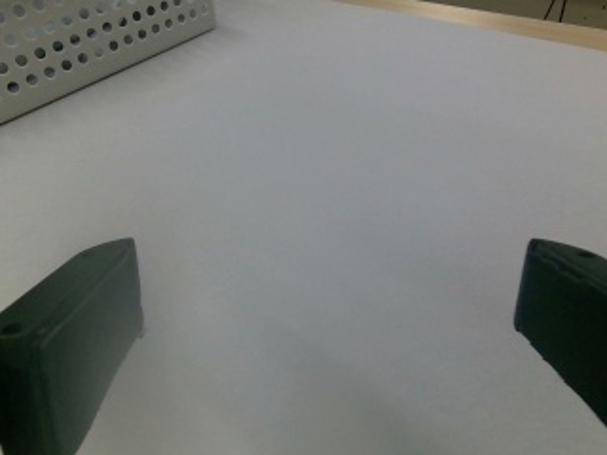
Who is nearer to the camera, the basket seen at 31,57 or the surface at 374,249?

The surface at 374,249 is closest.

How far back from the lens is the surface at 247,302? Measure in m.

Close to 0.185 m.

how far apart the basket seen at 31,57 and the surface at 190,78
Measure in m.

I'd say 0.119 m.

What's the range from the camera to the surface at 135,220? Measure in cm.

The surface at 135,220 sits about 22.7 cm away.

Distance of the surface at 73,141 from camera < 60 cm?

Yes.

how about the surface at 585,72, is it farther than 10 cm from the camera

Yes.

